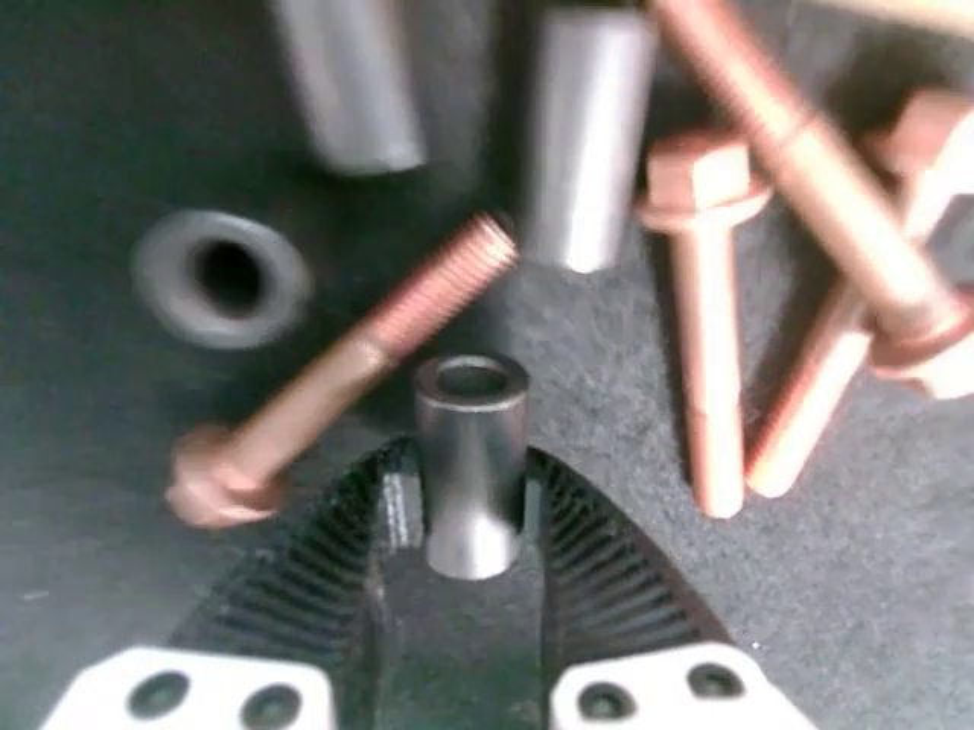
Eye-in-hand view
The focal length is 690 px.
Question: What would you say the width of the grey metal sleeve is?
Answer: 1.8 cm.

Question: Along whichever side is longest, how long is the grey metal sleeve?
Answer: 4.0 cm.

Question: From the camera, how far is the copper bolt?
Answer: 12.6 cm.

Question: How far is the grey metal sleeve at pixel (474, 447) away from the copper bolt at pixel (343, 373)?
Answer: 3.0 cm.

